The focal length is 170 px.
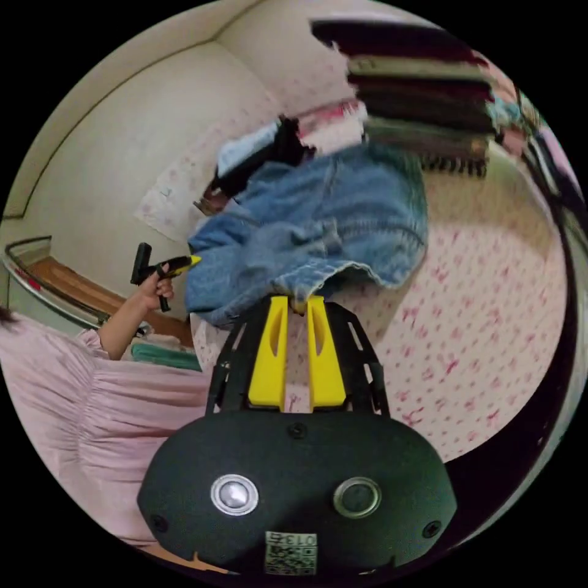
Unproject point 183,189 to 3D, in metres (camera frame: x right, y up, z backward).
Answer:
(-1.252, 1.219, -1.450)

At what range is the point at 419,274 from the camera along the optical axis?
0.767 feet

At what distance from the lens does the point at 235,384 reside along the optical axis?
2.52 inches

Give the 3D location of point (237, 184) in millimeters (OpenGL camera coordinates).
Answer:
(-230, 451, -567)

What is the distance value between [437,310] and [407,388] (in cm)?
12.0

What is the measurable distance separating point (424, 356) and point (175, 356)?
1124mm

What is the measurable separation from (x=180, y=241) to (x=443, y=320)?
2.256 meters

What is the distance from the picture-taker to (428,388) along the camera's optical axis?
0.176m

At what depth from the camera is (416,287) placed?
0.759ft

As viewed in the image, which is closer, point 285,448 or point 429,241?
point 285,448

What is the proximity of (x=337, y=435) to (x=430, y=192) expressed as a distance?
0.464 meters

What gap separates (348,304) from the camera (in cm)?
28.5

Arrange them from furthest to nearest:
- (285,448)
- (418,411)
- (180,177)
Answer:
(180,177), (418,411), (285,448)

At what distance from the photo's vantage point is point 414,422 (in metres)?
0.168

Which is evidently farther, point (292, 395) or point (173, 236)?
point (173, 236)

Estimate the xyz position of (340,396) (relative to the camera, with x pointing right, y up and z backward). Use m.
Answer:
(0.018, -0.038, -0.061)

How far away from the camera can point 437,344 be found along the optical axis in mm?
189

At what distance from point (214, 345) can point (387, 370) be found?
17.24 inches

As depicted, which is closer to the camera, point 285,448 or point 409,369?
point 285,448

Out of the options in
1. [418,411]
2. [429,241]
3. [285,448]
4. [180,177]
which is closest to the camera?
[285,448]

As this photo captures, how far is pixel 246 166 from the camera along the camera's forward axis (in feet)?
1.603

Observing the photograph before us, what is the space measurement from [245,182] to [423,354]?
73.4cm

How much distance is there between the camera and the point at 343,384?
6.5cm
